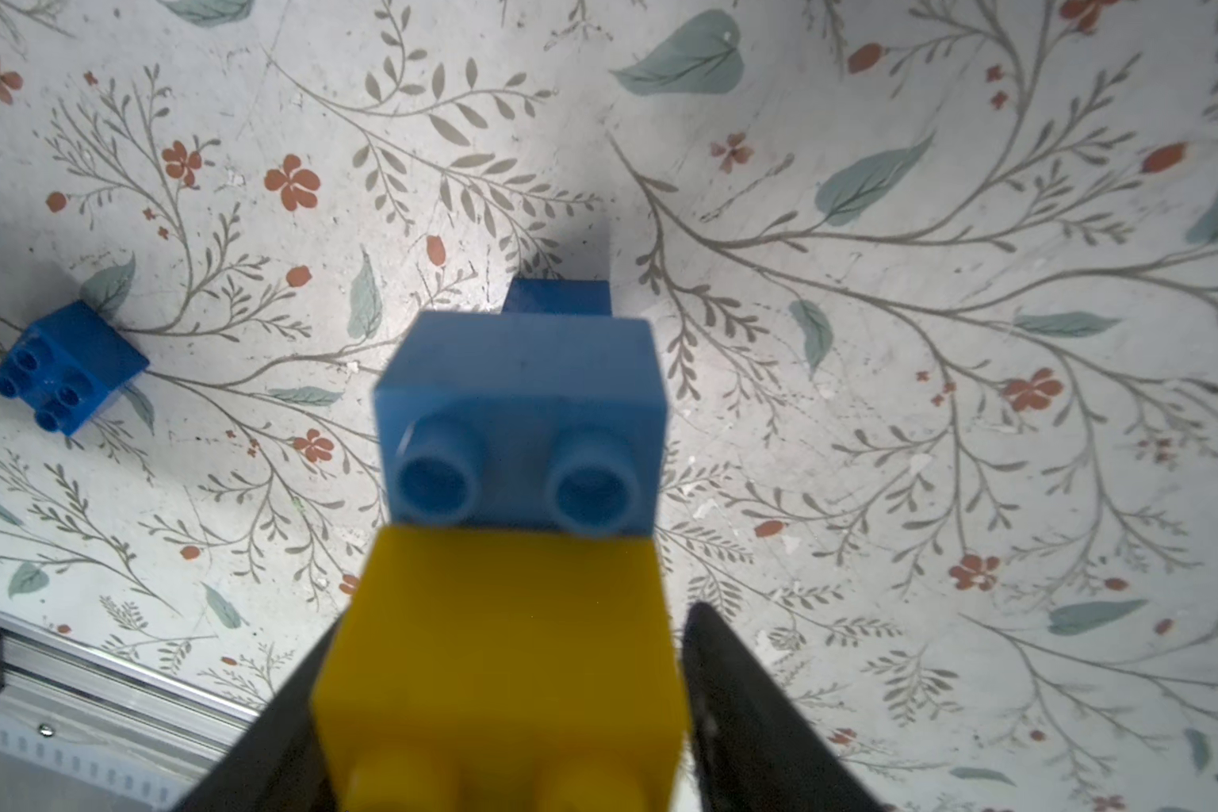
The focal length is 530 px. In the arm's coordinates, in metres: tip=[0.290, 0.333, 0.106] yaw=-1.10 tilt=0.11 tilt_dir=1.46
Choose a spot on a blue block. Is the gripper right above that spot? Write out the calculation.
Blue block: at (70, 361)
Spot straight below the gripper: (566, 367)
Gap right in the image ≈ -0.167 m
Gap up in the image ≈ 0.002 m
Image right, in the arm's axes = (cos(yaw), sin(yaw)) = (cos(-1.10), sin(-1.10)) = (0.454, -0.891)
Image up, in the arm's axes = (-sin(yaw), cos(yaw)) = (0.891, 0.454)
Move = gap right * image right + gap up * image up = -0.167 * (0.454, -0.891) + 0.002 * (0.891, 0.454) = (-0.074, 0.150) m
Goal = tip + move = (0.290, 0.333) + (-0.074, 0.150) = (0.216, 0.483) m
Distance to move = sqrt((-0.074)^2 + 0.150^2) = 0.167 m
Lined up (within 0.02 m)? 0.167 >= 0.02, so no
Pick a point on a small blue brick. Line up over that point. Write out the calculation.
Small blue brick: at (535, 295)
Spot straight below the gripper: (566, 367)
Gap right in the image ≈ -0.009 m
Gap up in the image ≈ 0.030 m
Image right, in the arm's axes = (cos(yaw), sin(yaw)) = (cos(-1.10), sin(-1.10)) = (0.454, -0.891)
Image up, in the arm's axes = (-sin(yaw), cos(yaw)) = (0.891, 0.454)
Move = gap right * image right + gap up * image up = -0.009 * (0.454, -0.891) + 0.030 * (0.891, 0.454) = (0.023, 0.022) m
Goal = tip + move = (0.290, 0.333) + (0.023, 0.022) = (0.313, 0.355) m
Distance to move = sqrt(0.023^2 + 0.022^2) = 0.032 m
Lined up before the move (within 0.02 m)? 0.032 >= 0.02, so no
